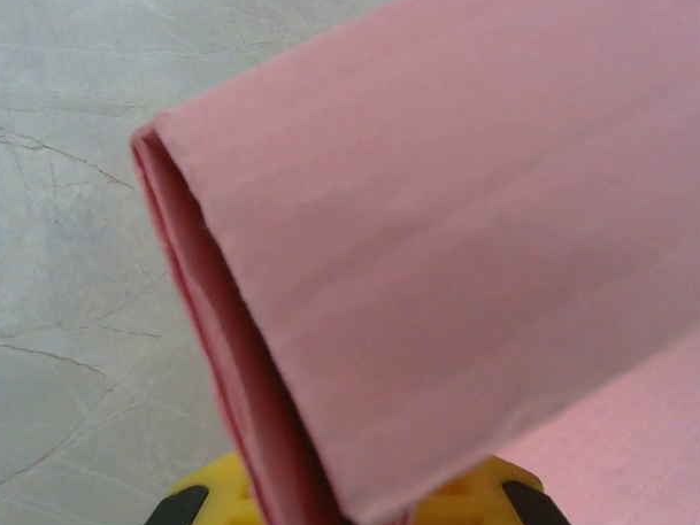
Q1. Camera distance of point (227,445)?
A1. 12.3 cm

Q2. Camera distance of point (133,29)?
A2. 15.0 cm

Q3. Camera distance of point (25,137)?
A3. 13.5 cm

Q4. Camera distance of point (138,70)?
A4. 14.6 cm

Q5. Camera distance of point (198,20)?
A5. 15.5 cm

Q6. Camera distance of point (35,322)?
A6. 12.2 cm

